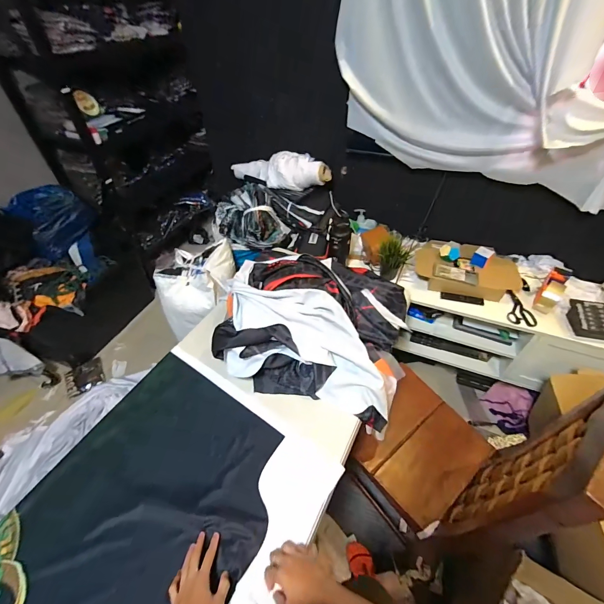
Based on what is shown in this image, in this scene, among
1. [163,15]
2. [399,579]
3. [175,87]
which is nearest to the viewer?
[399,579]

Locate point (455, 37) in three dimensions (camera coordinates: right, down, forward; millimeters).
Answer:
(455, -786, 893)

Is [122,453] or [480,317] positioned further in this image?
[480,317]

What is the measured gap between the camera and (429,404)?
43.22 inches

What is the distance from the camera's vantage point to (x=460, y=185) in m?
1.17

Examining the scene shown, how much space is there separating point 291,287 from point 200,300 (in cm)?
52.3

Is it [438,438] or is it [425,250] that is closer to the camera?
[438,438]

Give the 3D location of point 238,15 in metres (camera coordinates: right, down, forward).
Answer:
(-0.397, -1.804, 1.883)

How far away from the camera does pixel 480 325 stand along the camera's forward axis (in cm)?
128.8

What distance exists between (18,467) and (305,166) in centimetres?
185.3

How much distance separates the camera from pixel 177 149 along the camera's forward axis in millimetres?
2273

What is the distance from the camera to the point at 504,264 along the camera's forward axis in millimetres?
1225

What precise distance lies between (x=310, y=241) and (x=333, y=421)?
2.711 ft

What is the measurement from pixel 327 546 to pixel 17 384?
72.36 inches

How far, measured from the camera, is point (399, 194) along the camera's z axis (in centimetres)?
132.9

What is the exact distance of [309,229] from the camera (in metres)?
1.40

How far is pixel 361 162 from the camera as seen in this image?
53.01 inches

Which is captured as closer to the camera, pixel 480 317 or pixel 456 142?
pixel 456 142

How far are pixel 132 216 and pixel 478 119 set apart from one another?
192.5cm

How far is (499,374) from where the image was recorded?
53.07 inches

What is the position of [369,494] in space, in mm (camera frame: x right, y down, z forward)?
(282, 797, 1305)

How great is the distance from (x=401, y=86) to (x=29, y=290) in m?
1.85

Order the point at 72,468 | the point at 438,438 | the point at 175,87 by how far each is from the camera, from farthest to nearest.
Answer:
the point at 175,87 > the point at 438,438 > the point at 72,468
